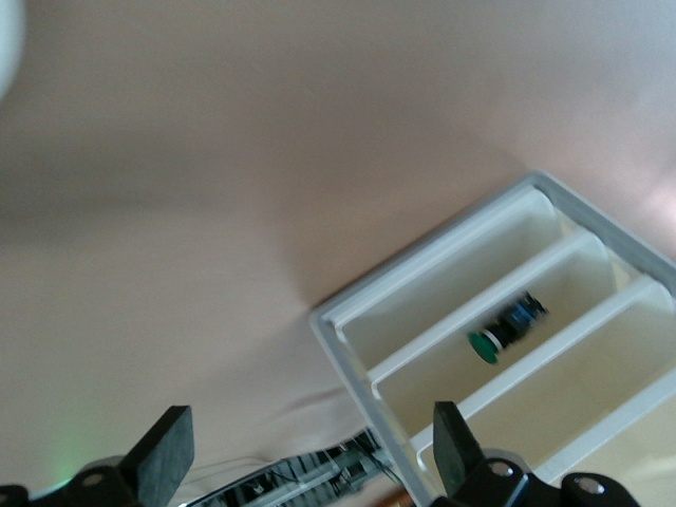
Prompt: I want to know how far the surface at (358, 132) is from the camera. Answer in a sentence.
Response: The surface at (358, 132) has a depth from the camera of 11.4 inches.

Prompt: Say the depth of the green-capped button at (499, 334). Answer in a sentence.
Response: The green-capped button at (499, 334) sits 15.9 inches from the camera.

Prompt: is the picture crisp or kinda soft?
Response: it's kinda soft and a bit grainy, with some blur around the edges of things.

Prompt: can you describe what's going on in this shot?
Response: a white divided bin with long compartments sits at an angle on a plain surface, and a small black part with a green round end lies in one of its slots. dark gripper fingers poke in from the bottom of the frame. there's also some dark ridged hardware with cables behind them, and part of a pale rounded thing in the top left corner.

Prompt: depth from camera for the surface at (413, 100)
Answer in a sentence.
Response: The estimated depth of the surface at (413, 100) from the camera is 11.5 inches.

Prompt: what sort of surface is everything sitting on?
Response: it's a plain, smooth beige-grey surface with a slight sheen.

